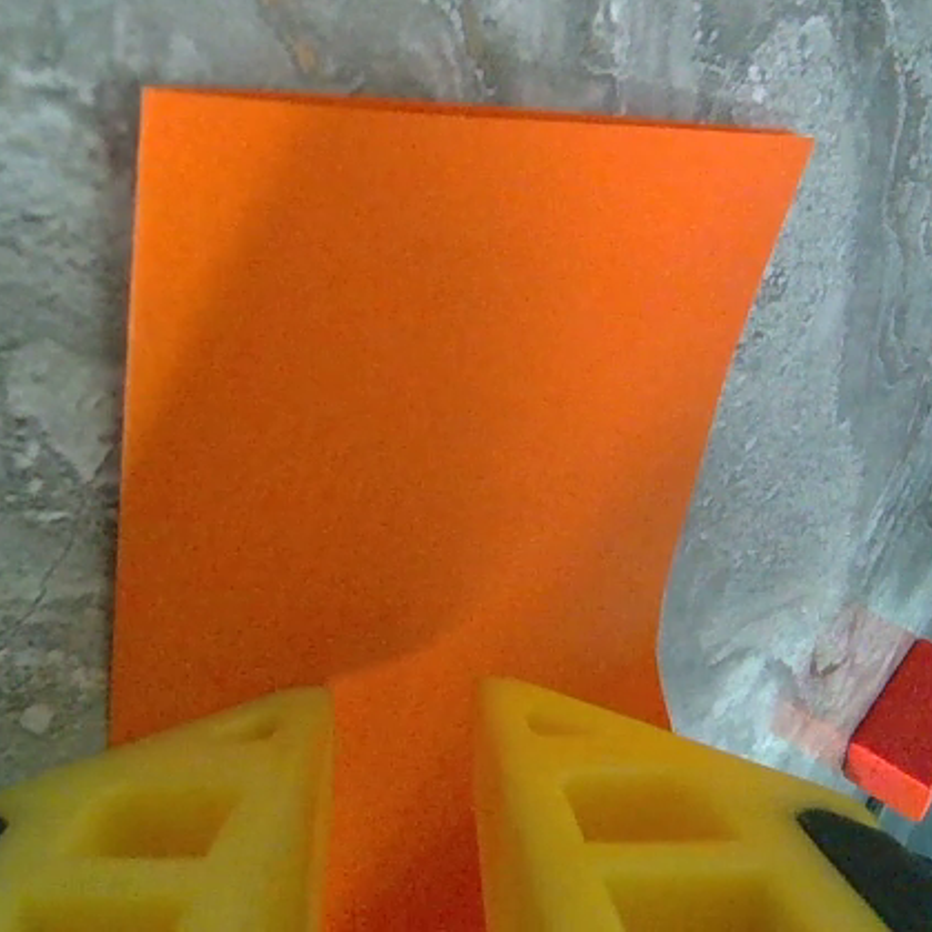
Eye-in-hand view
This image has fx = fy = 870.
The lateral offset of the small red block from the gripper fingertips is 203 millimetres to the right.
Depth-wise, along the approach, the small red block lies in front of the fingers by 176 millimetres.
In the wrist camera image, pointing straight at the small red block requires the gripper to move down.
